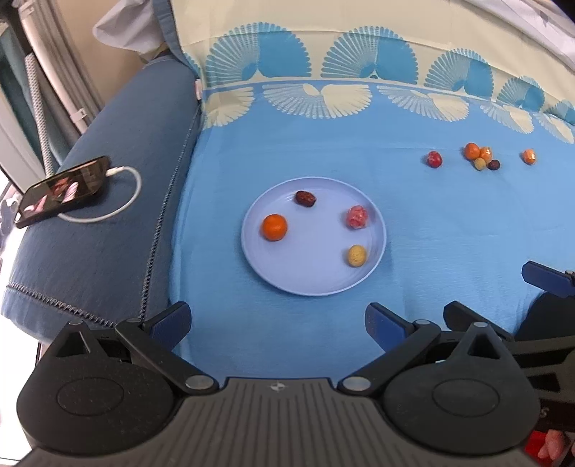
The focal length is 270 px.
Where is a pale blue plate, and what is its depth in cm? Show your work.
Position in the image: (313, 280)
Endpoints: (240, 236), (386, 236)
Apparent size = 386 - 240 = 146 px
Actual size: about 19.7 cm
Depth = focal length * actual size / apparent size = 270 * 19.7 / 146 = 36.4 cm
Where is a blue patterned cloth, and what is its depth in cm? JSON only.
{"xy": [449, 234], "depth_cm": 35.4}
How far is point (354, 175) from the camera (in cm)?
44.1
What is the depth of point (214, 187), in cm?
44.9
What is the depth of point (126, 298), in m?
0.262
